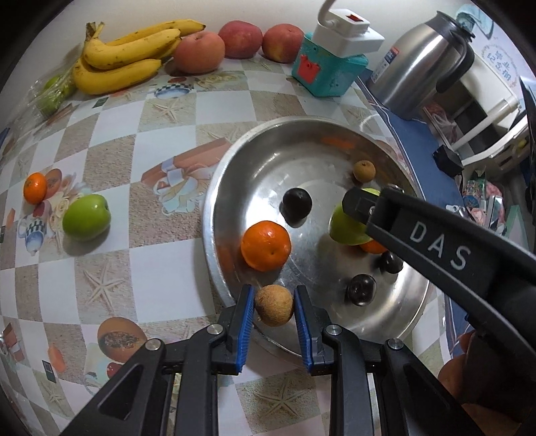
1. Compare the depth of the small orange at x=265, y=244 and the teal box; which is closer to the camera?
1) the teal box 2) the small orange
2)
2. Compare the depth of the steel bowl and the steel kettle; which is closer to the camera?
1) the steel bowl 2) the steel kettle
1)
3. In the real world, how wide is the small orange at x=265, y=244?
1) 3.6 centimetres 2) 5.9 centimetres
1)
